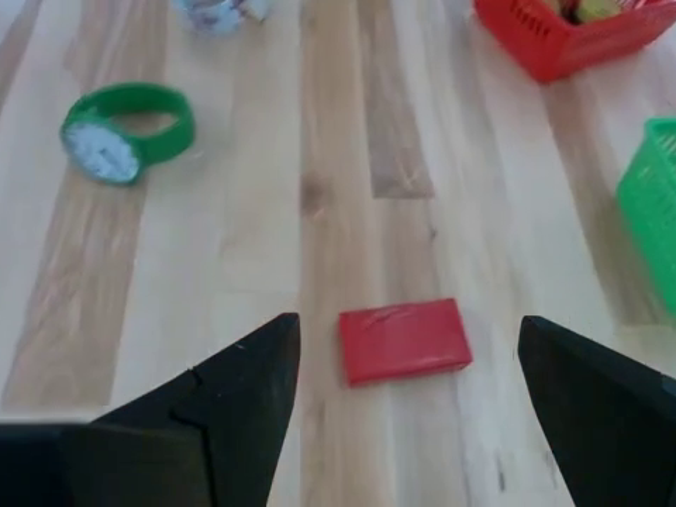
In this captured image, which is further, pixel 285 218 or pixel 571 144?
pixel 571 144

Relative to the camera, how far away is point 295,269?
0.832ft

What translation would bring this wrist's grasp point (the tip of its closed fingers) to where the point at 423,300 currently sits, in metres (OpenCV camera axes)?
(0.029, 0.007, 0.142)

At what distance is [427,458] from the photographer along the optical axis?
0.701 ft

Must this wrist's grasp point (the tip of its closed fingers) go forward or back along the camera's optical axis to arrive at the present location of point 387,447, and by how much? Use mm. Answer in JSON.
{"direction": "forward", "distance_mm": 107}

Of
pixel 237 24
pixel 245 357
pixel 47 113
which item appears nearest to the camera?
pixel 245 357

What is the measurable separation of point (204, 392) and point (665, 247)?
0.269m

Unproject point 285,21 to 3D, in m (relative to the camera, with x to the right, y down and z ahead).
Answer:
(-0.039, -0.172, 0.344)

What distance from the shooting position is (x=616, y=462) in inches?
2.69

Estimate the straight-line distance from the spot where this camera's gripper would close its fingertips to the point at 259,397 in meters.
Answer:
0.043

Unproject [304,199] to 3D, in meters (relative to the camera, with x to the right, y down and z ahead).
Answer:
(-0.019, -0.032, 0.274)

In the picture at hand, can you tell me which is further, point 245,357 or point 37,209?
point 37,209

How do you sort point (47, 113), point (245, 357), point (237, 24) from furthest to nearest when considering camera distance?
point (237, 24)
point (47, 113)
point (245, 357)

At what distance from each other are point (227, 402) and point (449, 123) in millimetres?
282

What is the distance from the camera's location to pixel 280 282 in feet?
0.819

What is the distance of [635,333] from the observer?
248mm

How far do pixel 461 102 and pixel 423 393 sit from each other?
0.672 feet

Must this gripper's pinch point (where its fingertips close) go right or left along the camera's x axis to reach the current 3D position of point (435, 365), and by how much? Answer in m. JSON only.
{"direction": "right", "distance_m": 0.030}

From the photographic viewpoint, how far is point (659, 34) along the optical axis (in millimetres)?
351

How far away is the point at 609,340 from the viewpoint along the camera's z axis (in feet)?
0.803

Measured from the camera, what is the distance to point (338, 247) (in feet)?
0.858

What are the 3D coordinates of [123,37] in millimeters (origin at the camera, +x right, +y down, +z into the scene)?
(-148, -149, 325)

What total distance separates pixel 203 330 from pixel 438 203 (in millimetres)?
153

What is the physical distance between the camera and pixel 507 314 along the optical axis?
0.248 m

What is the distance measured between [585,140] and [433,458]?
0.240 metres

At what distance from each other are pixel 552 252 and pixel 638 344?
0.226ft
